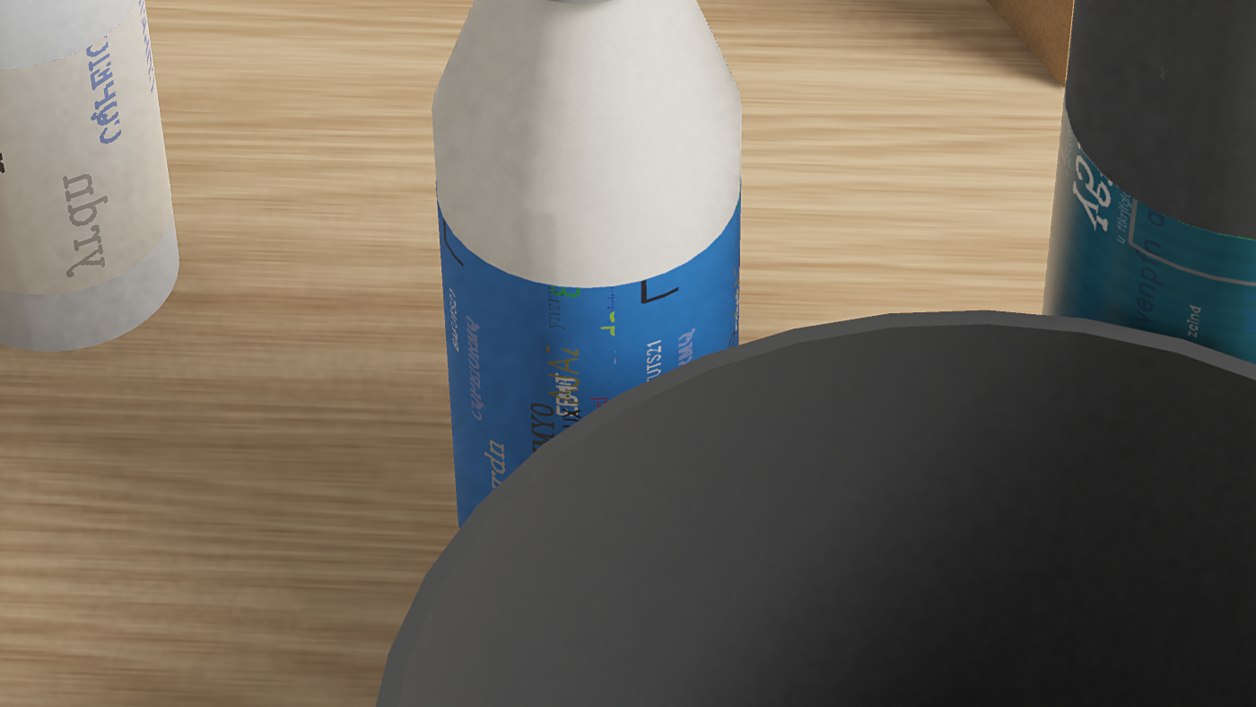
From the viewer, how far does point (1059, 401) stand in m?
0.548

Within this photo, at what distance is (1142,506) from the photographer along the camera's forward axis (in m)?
0.558

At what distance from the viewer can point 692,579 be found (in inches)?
22.12

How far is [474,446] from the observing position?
59.0cm

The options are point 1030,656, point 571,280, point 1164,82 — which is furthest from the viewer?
point 1030,656

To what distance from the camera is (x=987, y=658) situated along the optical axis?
0.591 metres

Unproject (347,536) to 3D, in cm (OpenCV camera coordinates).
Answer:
(-5.0, 3.2, 63.7)

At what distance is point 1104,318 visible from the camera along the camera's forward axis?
549mm

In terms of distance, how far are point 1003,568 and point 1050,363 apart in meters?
0.046

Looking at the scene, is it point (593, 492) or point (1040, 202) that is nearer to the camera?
point (593, 492)

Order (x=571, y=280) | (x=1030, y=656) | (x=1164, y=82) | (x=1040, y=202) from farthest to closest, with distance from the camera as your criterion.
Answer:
1. (x=1040, y=202)
2. (x=1030, y=656)
3. (x=571, y=280)
4. (x=1164, y=82)

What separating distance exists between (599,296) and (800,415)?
36 mm

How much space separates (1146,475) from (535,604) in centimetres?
9.7

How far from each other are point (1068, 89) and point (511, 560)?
0.110 metres

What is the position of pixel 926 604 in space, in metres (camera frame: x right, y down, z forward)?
(0.048, 0.041, 0.582)

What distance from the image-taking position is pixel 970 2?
73.8 cm

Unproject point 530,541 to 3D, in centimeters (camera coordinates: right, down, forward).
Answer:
(-1.4, 2.7, 52.6)

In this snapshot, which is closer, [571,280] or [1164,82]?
[1164,82]

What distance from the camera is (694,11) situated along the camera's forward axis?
0.541 metres

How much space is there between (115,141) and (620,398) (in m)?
0.152

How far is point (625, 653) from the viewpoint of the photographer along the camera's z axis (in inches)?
22.18

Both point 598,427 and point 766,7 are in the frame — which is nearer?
point 598,427

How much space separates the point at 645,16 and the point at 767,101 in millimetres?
190
